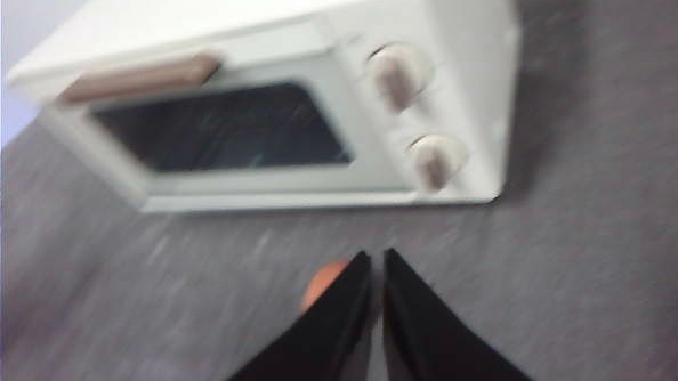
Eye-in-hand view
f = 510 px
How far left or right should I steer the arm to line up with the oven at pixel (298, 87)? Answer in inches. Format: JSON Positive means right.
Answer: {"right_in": -2}
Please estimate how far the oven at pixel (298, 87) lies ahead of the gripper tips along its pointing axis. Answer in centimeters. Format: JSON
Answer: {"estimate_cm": 22}
